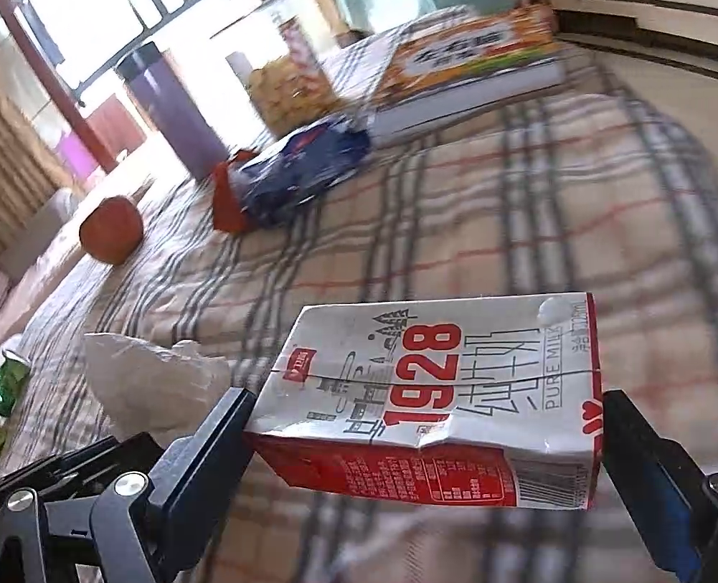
Where along the depth axis is the spot at pixel <712, 77>, counting from the camera? I need it in millimetres. Leave out the unit.
881
From where this photo was taken, how far away is the red-and-white milk carton seen at <436, 395>? I need it in millimetres. Leave out the unit.
93
Tell me the distance between the red-and-white milk carton seen at <436, 395> and the spot at pixel <270, 472>. I need it in millimetres. Leave out the unit.
125
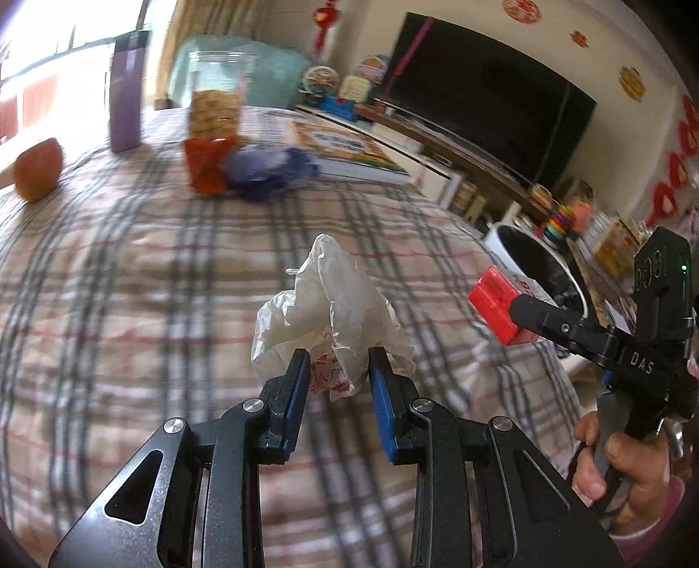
Where along the depth axis is the crumpled white wrapper seen at <332, 306>, counting from the camera? I need it in millimetres. Leave out the unit.
104
From where this photo was taken, how far away is the plaid tablecloth seen at <131, 332>? I need it in millimetres. Leave out the unit.
128
Tell me the distance between the crumpled white wrapper seen at <332, 306> and the plaid tablecloth seen at <131, 332>. I need it in millimetres. Leave out the unit.
127
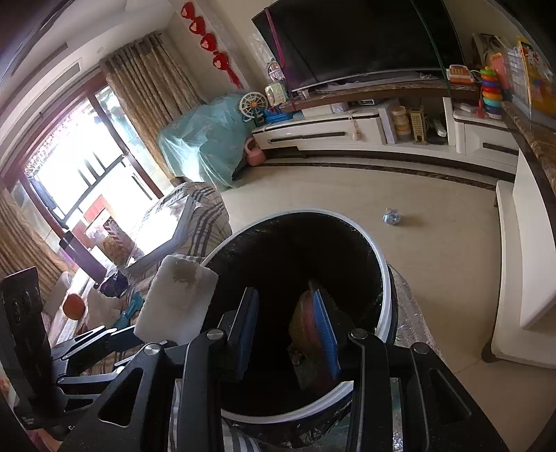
Where along the depth axis is the spot at pixel <152, 80>, counting from the camera? I need it in millimetres. Leave out the unit.
1648
From where this photo was taken, how far away is the spot at pixel <226, 144>? I need it in millimetres. Leave out the unit.
1644
Tell me the distance between the spot at pixel <350, 109> and the spot at pixel <226, 144>. I need it in millimetres. Leave out the unit.
1059
